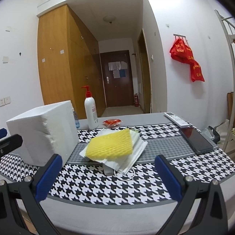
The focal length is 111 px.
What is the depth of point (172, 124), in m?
0.44
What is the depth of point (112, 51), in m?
3.35
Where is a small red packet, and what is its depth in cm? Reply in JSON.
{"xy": [112, 122], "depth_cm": 50.1}
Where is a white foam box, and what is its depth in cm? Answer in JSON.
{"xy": [44, 133], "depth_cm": 23.7}
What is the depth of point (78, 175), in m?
0.25
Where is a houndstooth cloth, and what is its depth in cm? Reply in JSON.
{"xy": [101, 184], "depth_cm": 22.0}
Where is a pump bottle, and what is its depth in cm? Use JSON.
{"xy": [90, 112], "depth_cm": 48.2}
